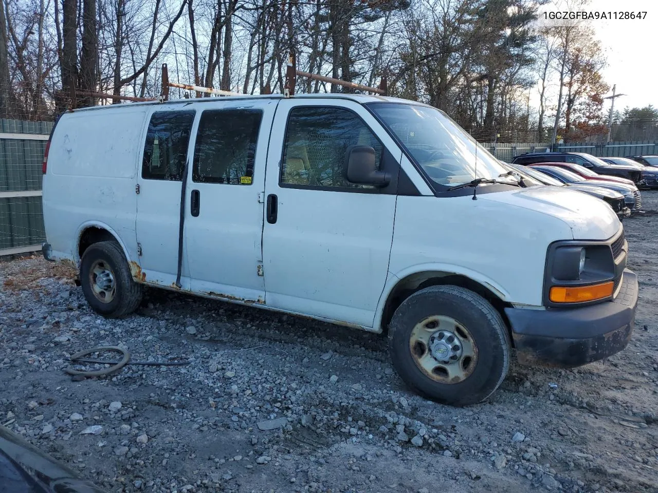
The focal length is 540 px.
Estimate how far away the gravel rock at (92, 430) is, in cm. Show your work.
Endpoints: (81, 430), (102, 430)
True size ≈ 13.0 cm
Size in pixels = 102 - 81 = 21 px
Distance from the camera = focal length · true size / size in pixels = 540 · 13.0 / 21 = 334.3 cm
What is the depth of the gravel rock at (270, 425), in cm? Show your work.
Endpoints: (257, 427), (287, 421)
True size ≈ 20.4 cm
Size in pixels = √((287 - 257)² + (427 - 421)²) = 31 px
Distance from the camera = focal length · true size / size in pixels = 540 · 20.4 / 31 = 355.4 cm
